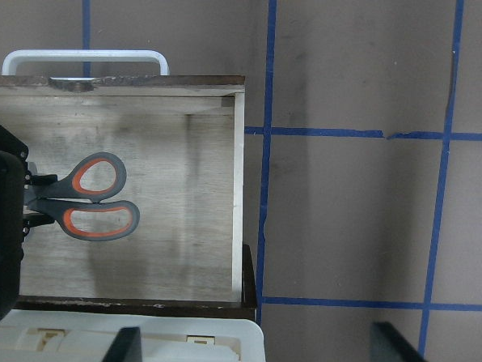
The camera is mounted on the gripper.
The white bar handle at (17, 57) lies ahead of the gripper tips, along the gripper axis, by 22.2 cm.
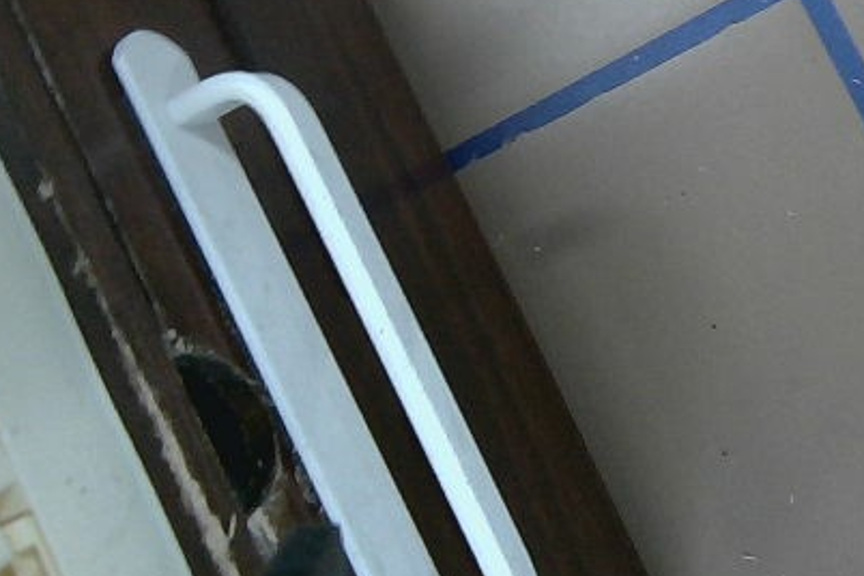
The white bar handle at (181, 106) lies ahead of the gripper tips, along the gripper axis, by 9.5 cm.
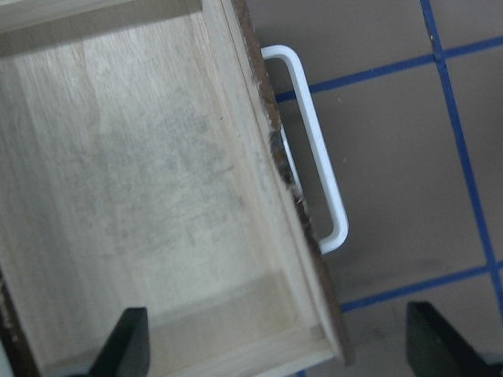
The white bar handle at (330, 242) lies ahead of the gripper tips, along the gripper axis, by 16.8 cm.
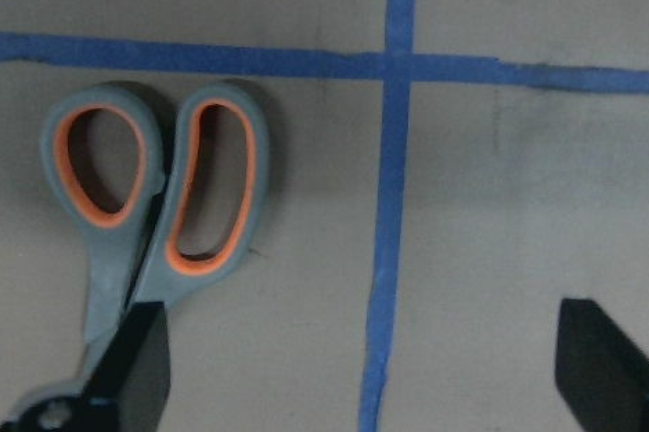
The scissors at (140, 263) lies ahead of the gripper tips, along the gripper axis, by 6.7 cm.
